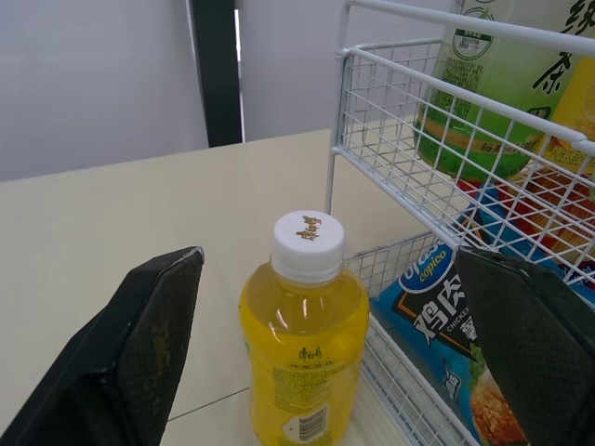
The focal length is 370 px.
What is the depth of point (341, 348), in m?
0.159
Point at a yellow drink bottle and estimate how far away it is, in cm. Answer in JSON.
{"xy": [302, 344], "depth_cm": 15.5}
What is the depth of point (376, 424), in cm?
23.3
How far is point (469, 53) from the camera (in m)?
0.163
